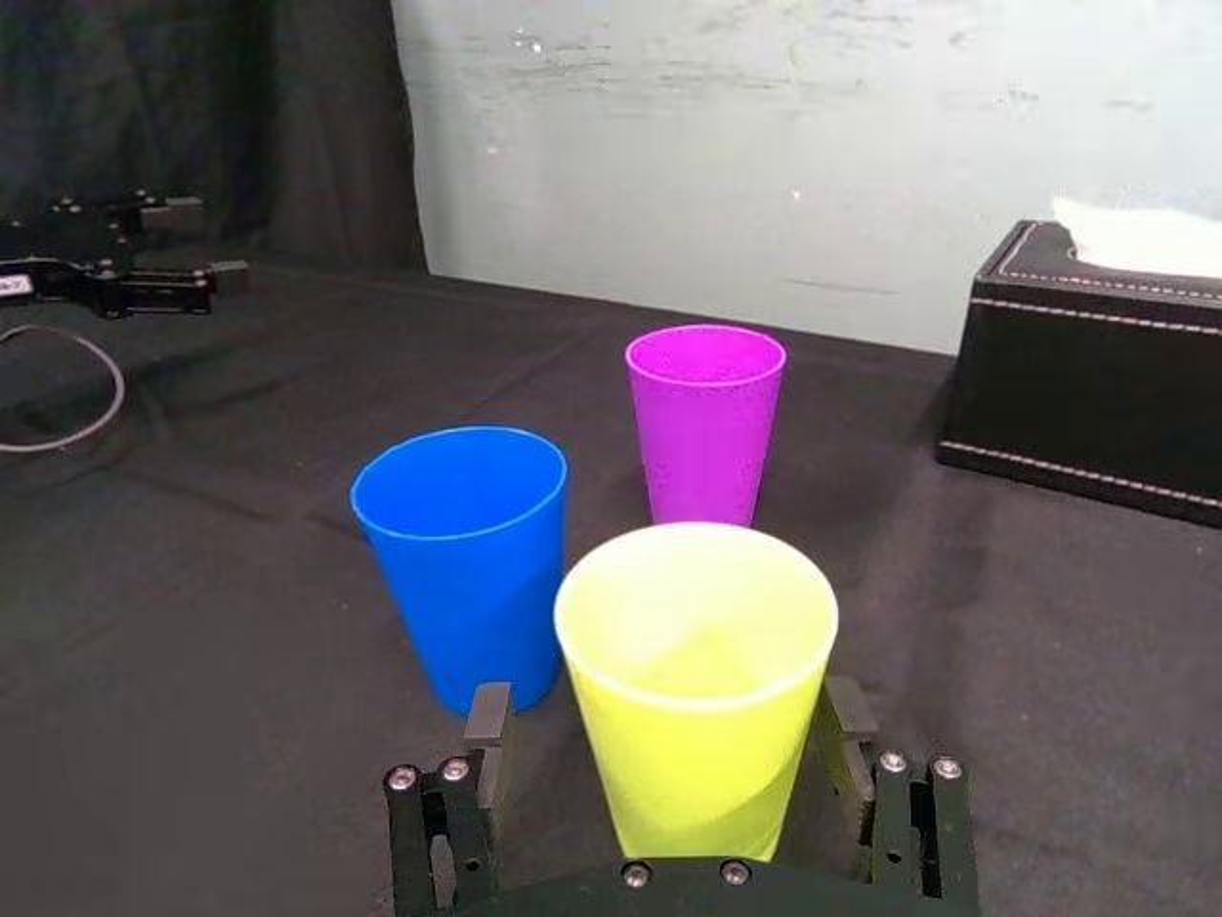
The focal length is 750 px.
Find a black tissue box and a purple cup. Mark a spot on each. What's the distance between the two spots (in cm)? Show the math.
Black tissue box: at (1098, 383), depth ≈ 32.1 cm
Purple cup: at (705, 423), depth ≈ 28.4 cm
Gap across the image ≈ 17.5 cm
Depth gap = 32.1 − 28.4 = 3.7 cm
Total distance = √(gap across the image² + depth gap²) = √(17.5² + 3.7²) = 17.9 cm
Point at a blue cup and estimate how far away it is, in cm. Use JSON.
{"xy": [463, 554], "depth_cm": 20.1}
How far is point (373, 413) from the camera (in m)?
0.454
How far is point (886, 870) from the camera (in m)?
0.134
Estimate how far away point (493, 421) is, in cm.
44.0
